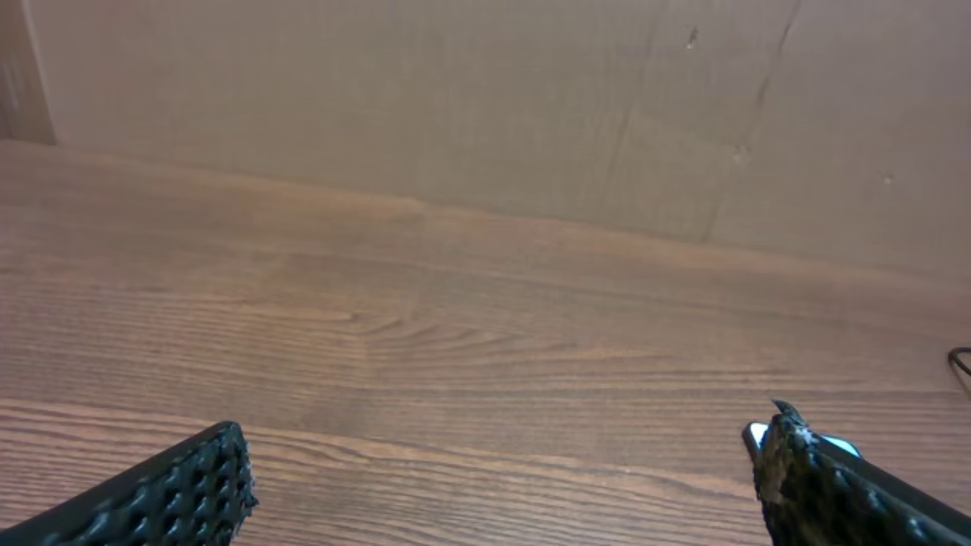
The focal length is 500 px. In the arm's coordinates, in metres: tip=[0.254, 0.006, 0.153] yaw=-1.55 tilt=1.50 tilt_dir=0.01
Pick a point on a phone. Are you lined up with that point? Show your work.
Phone: at (753, 426)
Going straight down, the gripper lands: below the picture
Offset right in the picture ≈ 0.223 m
Offset up in the picture ≈ 0.183 m
Picture right, in the arm's axes = (cos(yaw), sin(yaw)) = (cos(-1.55), sin(-1.55)) = (0.021, -1.000)
Picture up, in the arm's axes = (-sin(yaw), cos(yaw)) = (1.000, 0.021)
Move = offset right · picture right + offset up · picture up = 0.223 · (0.021, -1.000) + 0.183 · (1.000, 0.021) = (0.188, -0.219) m
Target = tip + move = (0.254, 0.006) + (0.188, -0.219) = (0.442, -0.213) m
Distance to move = √(0.188² + (-0.219)²) = 0.289 m
Lined up (within 0.02 m)? 0.289 ≥ 0.02, so no
